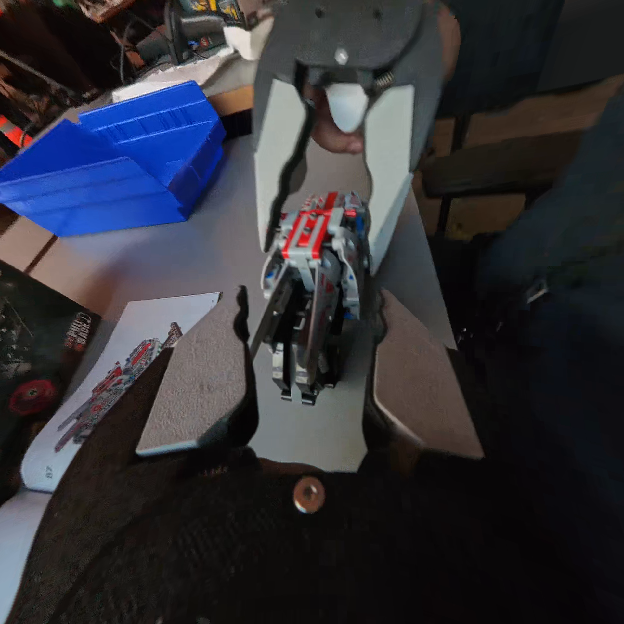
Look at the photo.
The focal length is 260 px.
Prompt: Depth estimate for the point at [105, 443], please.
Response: 62 mm.

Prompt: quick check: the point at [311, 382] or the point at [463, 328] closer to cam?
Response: The point at [311, 382].

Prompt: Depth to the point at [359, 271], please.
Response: 178 mm.

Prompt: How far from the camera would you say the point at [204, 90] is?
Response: 470 mm.

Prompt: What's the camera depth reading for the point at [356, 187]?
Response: 334 mm.

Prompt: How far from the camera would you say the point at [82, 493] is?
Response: 53 mm.

